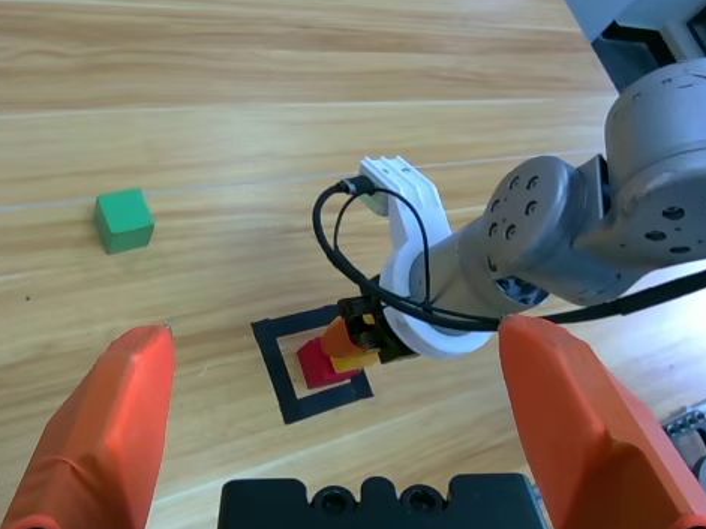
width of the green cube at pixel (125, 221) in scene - 5.1 centimeters
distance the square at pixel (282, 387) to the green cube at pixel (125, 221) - 20.8 centimeters
